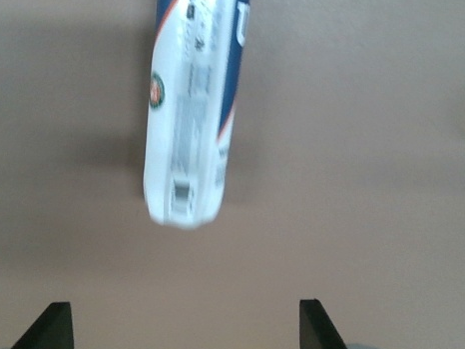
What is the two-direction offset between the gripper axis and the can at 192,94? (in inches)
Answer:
left: 0.1 inches, up: 3.9 inches
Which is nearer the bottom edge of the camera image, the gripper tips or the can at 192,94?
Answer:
the gripper tips
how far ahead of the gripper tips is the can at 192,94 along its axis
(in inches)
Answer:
roughly 5.8 inches
